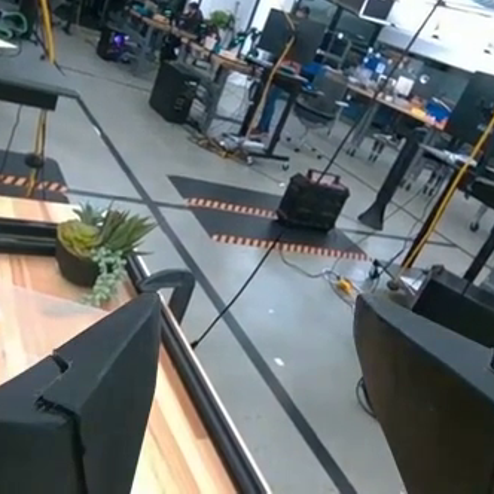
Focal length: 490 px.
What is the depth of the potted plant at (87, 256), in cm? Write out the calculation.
Actual span ≈ 11.9 cm
Endpoints: (72, 282), (115, 210)
Span in pixels = sqrt((115 - 72)^2 + (282 - 210)^2) = 84 px
Depth = focal length * actual span / span in pixels = 490 * 11.9 / 84 = 69.4 cm
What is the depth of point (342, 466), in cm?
178.1
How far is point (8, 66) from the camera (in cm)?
110.6
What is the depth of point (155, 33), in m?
5.81
